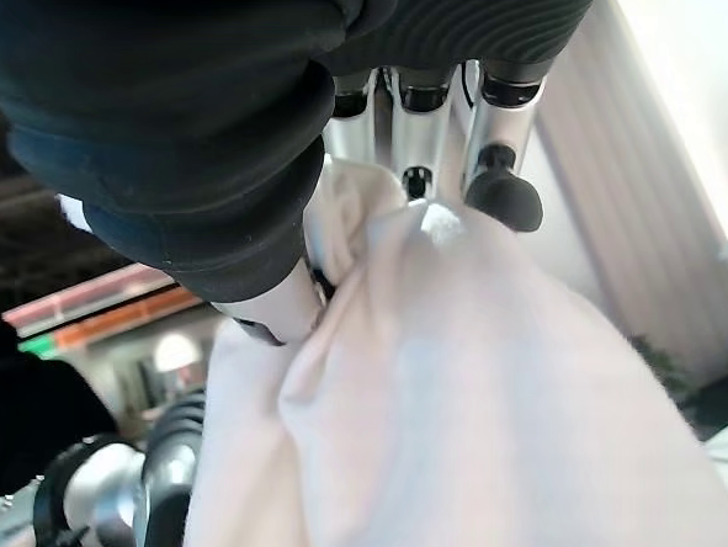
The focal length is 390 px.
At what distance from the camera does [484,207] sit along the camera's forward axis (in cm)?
11.8

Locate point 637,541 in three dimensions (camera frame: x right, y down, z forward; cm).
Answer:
(5.1, 5.0, 7.1)

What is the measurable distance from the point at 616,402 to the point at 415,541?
0.05 meters

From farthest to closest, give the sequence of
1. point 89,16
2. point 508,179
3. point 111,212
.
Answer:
point 508,179 > point 111,212 > point 89,16

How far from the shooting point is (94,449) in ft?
0.83

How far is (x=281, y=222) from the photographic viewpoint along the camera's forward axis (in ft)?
0.22

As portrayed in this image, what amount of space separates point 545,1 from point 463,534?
10.1 centimetres

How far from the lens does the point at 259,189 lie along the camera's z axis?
62mm

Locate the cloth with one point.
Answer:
(468, 408)

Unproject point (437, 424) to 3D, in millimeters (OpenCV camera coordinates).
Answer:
(15, 31, 80)

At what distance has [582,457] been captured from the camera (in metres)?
0.08

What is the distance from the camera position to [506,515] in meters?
0.07

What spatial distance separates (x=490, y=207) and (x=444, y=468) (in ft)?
0.25

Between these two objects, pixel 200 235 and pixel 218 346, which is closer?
pixel 200 235

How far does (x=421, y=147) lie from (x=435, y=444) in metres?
0.11

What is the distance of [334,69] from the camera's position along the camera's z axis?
0.09 meters

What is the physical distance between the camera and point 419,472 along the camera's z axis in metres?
0.08

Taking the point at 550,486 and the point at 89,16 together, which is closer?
the point at 89,16
